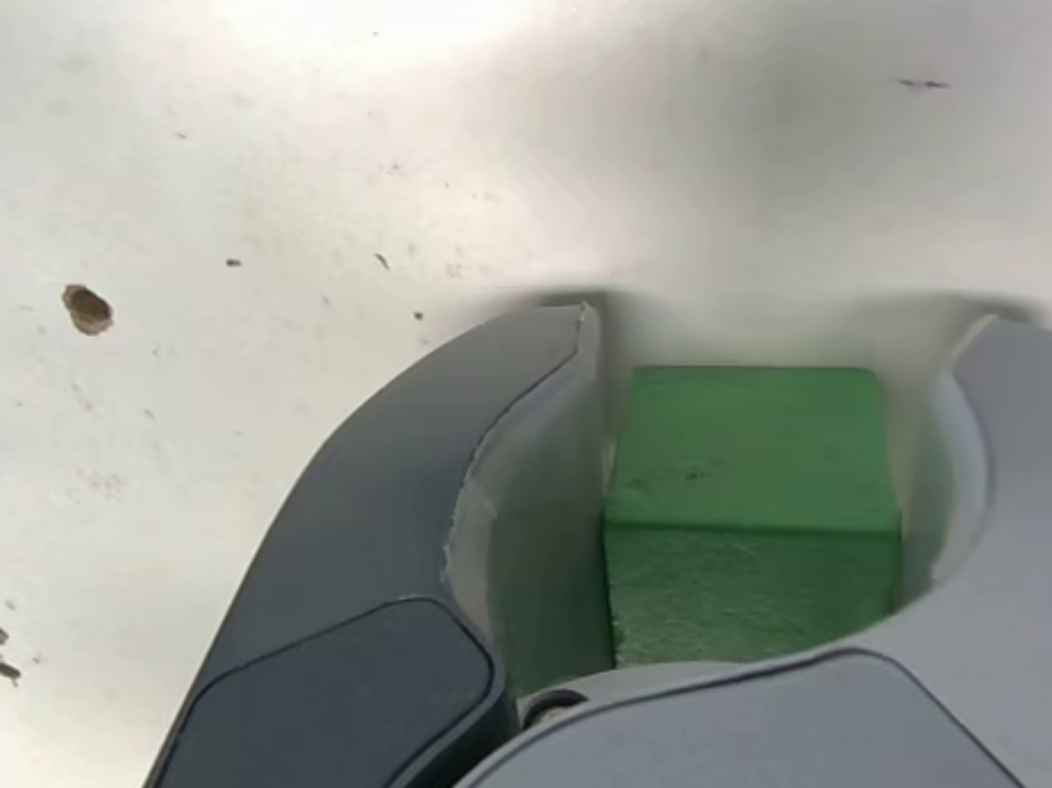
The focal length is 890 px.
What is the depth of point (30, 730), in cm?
25.2
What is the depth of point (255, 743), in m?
0.066
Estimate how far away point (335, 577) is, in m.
0.079
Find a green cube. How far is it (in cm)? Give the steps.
Location: (755, 532)
Edges: (605, 516), (898, 516)
Size in pixels = 898 - 605 = 293 px
Real size ~ 3.9 cm
Distance from the camera = focal length * real size / size in pixels = 890 * 3.9 / 293 = 11.8 cm
